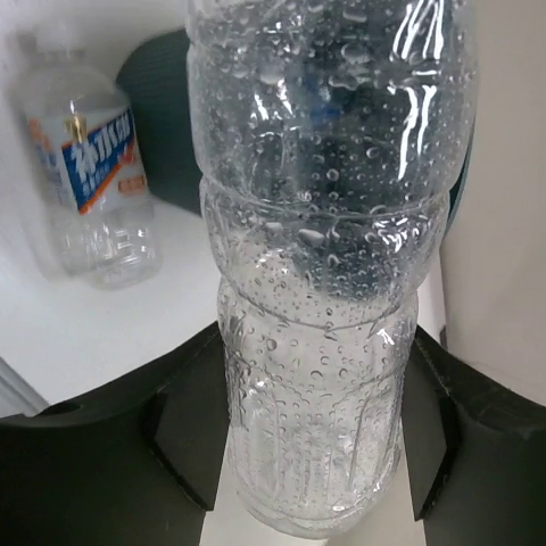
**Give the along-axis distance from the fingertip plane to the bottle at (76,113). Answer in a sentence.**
The remaining forward travel before the fingers are even with the bottle at (76,113) is 203 millimeters.

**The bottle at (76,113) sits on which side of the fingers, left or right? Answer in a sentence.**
From the hand's current position, the bottle at (76,113) is to the left.

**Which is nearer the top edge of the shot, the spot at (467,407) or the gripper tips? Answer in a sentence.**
The gripper tips are closer to the top edge than the spot at (467,407).

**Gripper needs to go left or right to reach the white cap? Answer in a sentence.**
In this image, the white cap sits on the gripper's left.

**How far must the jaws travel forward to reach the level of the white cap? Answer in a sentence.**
The axial distance from the jaws to the white cap is 241 millimeters.

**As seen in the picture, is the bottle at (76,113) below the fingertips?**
No.

